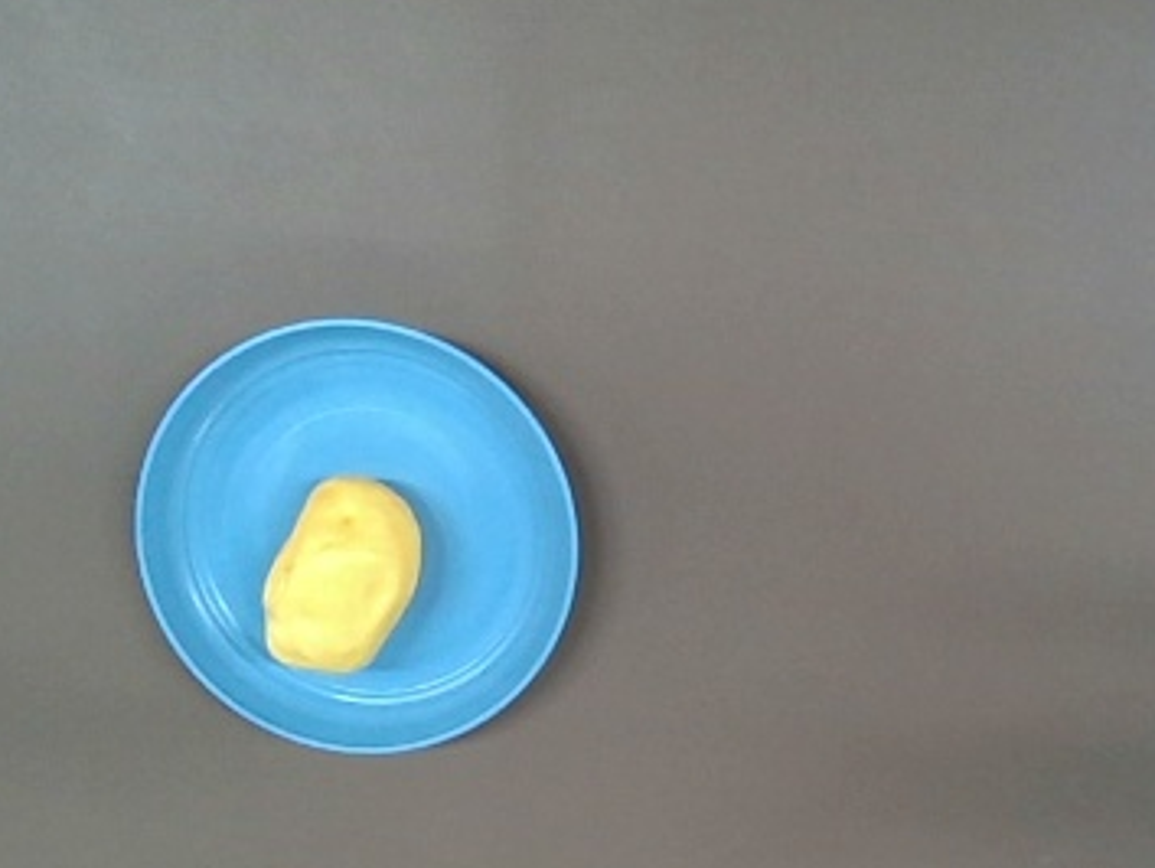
Between the potato @ 347,575 and the plate @ 213,497, the bigger one in real life is the plate.
To be horizontally centred in the photo, the potato @ 347,575 would need to move right.
Centring the plate @ 213,497 horizontally in the photo means moving it to the right.
